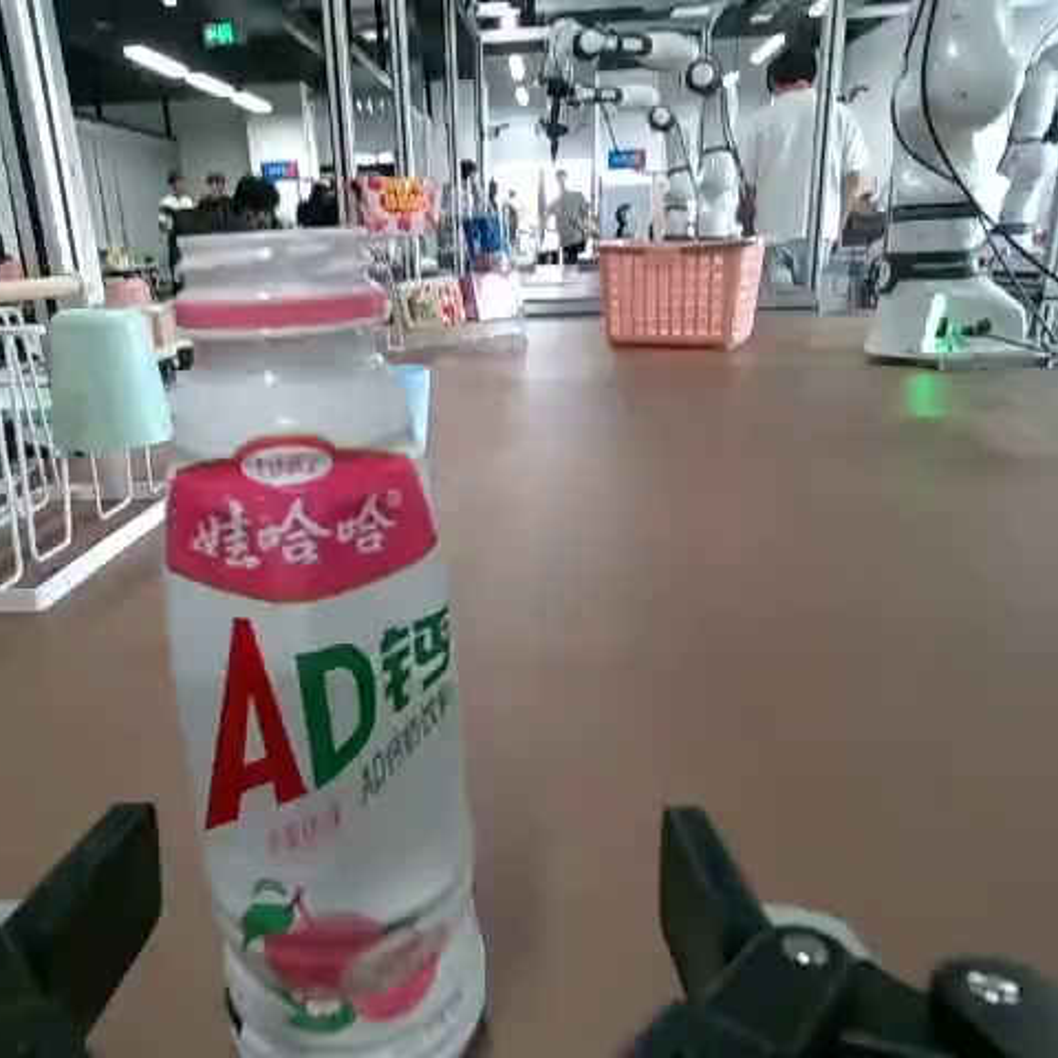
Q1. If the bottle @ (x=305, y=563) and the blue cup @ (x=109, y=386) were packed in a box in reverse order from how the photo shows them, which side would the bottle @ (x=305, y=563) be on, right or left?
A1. left

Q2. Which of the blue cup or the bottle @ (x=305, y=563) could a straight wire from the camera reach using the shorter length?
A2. the bottle

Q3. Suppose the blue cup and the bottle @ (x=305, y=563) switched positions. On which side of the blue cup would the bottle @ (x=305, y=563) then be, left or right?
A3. left

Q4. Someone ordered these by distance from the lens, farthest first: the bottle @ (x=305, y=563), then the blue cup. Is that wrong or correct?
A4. wrong

